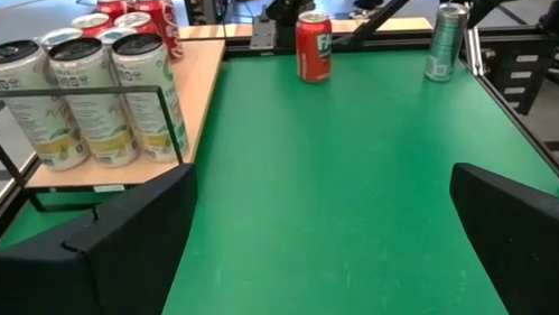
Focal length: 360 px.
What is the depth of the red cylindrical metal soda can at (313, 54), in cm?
65.9
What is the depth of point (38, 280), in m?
0.048
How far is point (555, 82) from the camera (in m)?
1.987
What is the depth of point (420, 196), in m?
0.472
